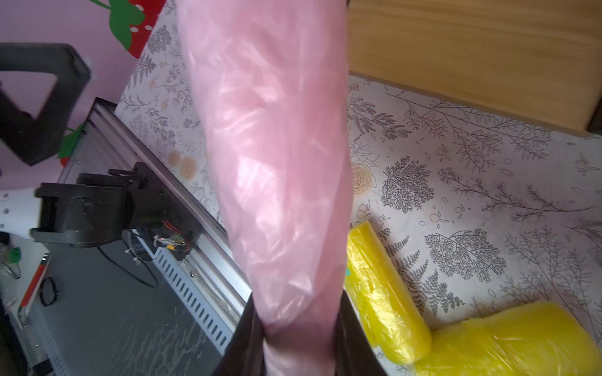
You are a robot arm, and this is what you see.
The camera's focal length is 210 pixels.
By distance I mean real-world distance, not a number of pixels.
distance from pixel (398, 113) to pixel (182, 338) is roughly 46.5 cm
distance from pixel (186, 133) to pixel (367, 202) is roughly 33.3 cm
distance from pixel (139, 99) to pixel (439, 315) is roughly 60.9 cm
